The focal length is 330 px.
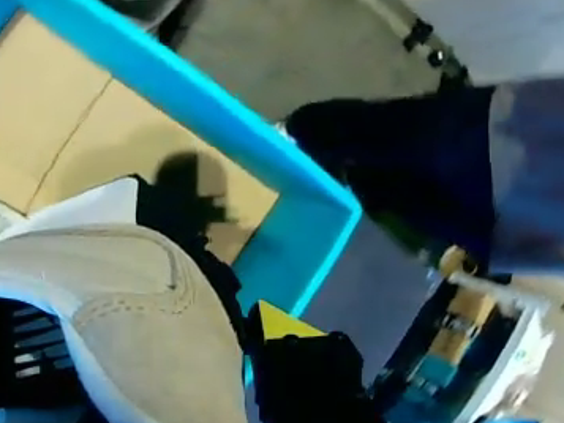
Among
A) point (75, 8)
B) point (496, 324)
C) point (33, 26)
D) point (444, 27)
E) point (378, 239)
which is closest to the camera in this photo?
point (75, 8)

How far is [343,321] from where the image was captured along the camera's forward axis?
432 mm

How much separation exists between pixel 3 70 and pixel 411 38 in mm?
1610

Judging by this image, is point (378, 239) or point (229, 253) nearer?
point (229, 253)

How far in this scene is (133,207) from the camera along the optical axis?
4.29 inches

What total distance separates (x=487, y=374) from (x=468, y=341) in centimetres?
16.7

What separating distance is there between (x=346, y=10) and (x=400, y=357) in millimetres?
1487

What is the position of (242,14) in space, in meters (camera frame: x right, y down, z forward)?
(-0.127, -0.729, 1.077)

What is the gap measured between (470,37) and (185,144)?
1.51 meters

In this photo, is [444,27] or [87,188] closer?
[87,188]

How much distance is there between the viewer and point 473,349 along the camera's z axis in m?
1.04

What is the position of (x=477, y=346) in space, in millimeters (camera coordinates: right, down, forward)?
(764, 523, 1040)

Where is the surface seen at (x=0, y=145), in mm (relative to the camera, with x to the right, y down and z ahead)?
(-270, -59, 233)

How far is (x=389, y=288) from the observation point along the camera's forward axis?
1.503ft

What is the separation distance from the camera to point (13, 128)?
23.6 centimetres

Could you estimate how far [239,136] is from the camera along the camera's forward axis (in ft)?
0.78

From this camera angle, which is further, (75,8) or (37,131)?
(37,131)

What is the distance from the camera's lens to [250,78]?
1.12 metres

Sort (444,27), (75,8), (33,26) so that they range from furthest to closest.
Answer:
(444,27), (33,26), (75,8)

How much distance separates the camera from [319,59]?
1.22m

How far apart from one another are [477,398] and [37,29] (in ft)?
4.53

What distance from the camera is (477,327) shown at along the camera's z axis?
3.431 feet

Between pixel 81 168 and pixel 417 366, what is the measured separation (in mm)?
1316
